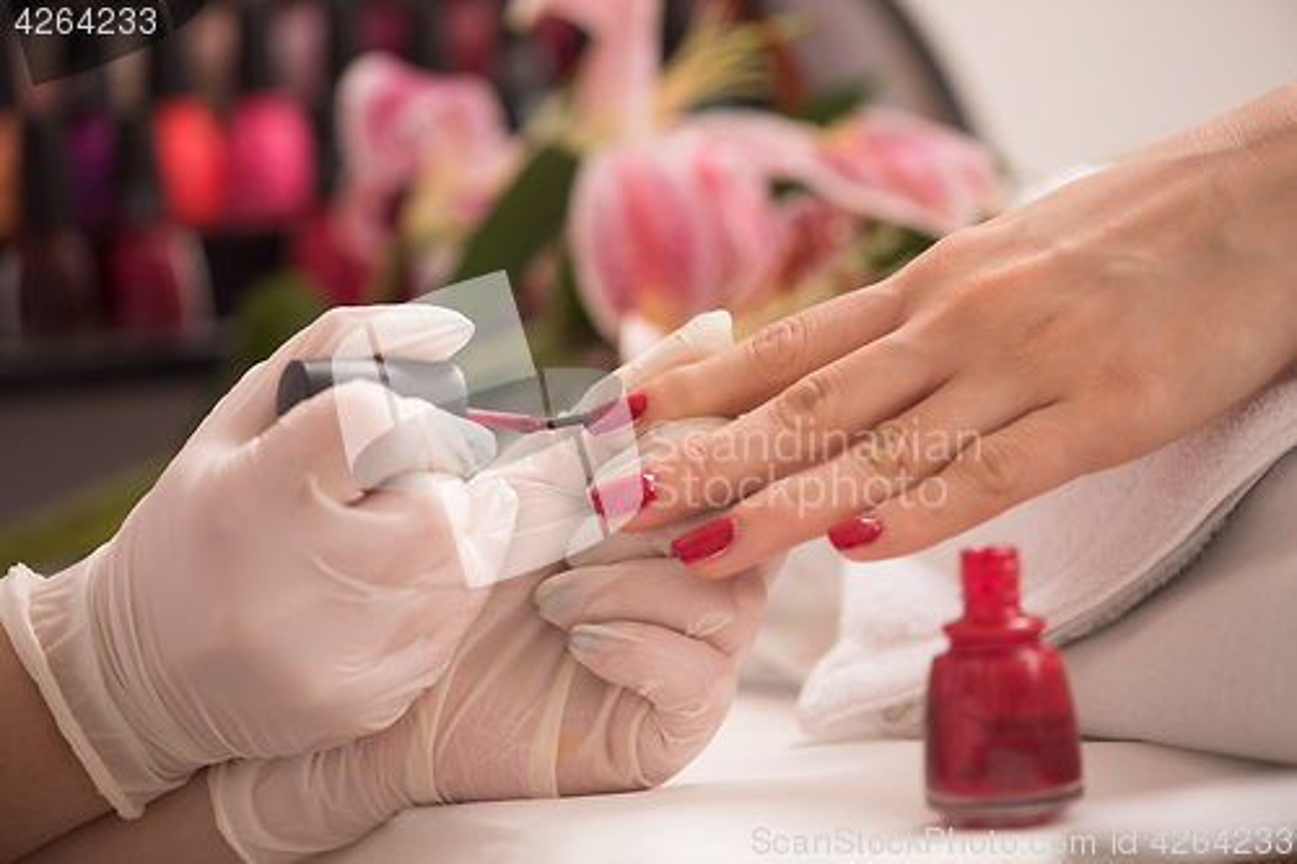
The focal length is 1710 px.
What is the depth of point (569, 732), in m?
0.41
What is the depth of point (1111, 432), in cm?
41.0
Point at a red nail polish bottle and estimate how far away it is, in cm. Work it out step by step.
Pixel: (999, 709)
Endpoints: (989, 548), (1007, 823)
Size in pixels = sqrt((1007 - 989)^2 + (823 - 548)^2) = 276 px
True size: about 5.4 cm
Depth = focal length * true size / size in pixels = 1710 * 5.4 / 276 = 33.5 cm
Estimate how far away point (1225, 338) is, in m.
0.41
